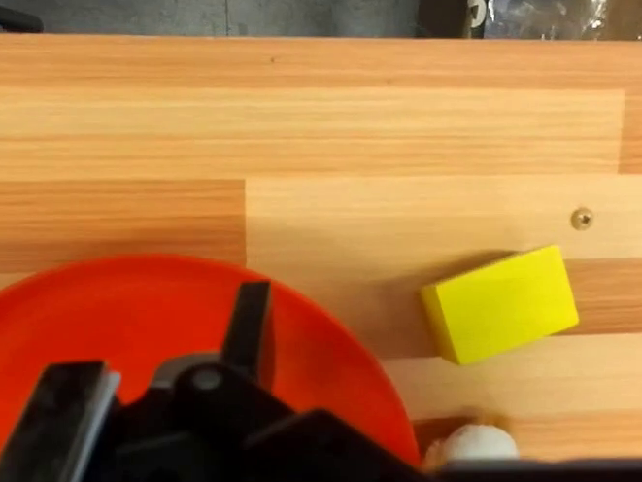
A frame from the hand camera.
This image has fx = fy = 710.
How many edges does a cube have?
A cube has 12 edges.
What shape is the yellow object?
A rectangular block
In three-dimensional space, how far apart are the wooden countertop seen at [49, 132] and the spot at pixel [443, 224]?
13.8 centimeters.
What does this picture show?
A black gripper is over a red plate on a wooden surface, with a yellow block off to the right.
Next, the distance between the yellow block seen at [504, 310] and the orange-red plate seen at [116, 312].
13.1 centimeters.
How far back from the lens is the spot at pixel [609, 277]?
26.5 centimeters.
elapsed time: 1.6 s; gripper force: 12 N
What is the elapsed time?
1.6 s
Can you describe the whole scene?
A wooden surface made of light and medium brown strips fills most of the view, with a grey floor visible beyond its far edge. A large red plate sits at the lower left beneath a black gripper, and a yellow block rests to the right. A small rounded white object is partly visible near the bottom.
